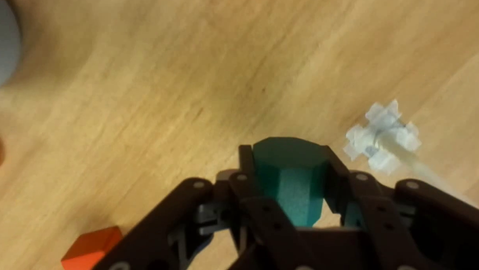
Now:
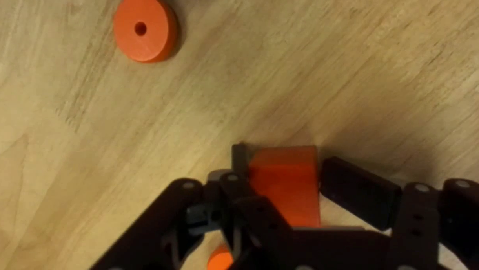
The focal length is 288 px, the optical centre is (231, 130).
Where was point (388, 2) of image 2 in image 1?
[147, 142]
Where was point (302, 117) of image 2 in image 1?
[104, 209]
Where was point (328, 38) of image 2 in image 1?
[114, 161]
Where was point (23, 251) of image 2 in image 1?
out of view
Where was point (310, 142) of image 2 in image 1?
[112, 225]
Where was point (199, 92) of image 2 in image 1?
[23, 195]
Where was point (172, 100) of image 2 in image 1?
[0, 201]
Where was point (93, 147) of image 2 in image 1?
out of view
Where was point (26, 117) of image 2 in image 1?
out of view
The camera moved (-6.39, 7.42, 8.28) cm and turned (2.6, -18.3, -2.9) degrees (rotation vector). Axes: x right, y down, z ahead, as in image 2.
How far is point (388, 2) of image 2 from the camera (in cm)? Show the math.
Same point in image 1: (147, 142)
Lens distortion: small
Corrected for the turn = (147, 142) rotated by (-2.6, 18.3, 2.9) degrees = (240, 153)
Shift in y = 153 − 2 = 151 px
Pixels from centre = 153 − 130 = 23 px
Depth = (focal length × move down − pixels from centre × move ahead) ÷ shift = (288 × 7.42 − 23 × 8.28) ÷ 151 = (2136.96 − 190.44) ÷ 151 = 1946.52 ÷ 151 = 12.9 cm
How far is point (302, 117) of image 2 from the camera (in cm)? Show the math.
Same point in image 1: (104, 209)
Lens distortion: small
Corrected for the turn = (104, 209) rotated by (-2.6, 18.3, 2.9) degrees = (199, 212)
Shift in x = 199 − 302 = -103 px
Pixels from centre = 199 − 231 = -32 px
Depth = (focal length × move right − pixels from centre × move ahead) ÷ shift = (288 × (-6.39) − (-32) × 8.28) ÷ (-103) = (-1840.32 − (-264.96)) ÷ (-103) = -1575.36 ÷ (-103) = 15.3 cm
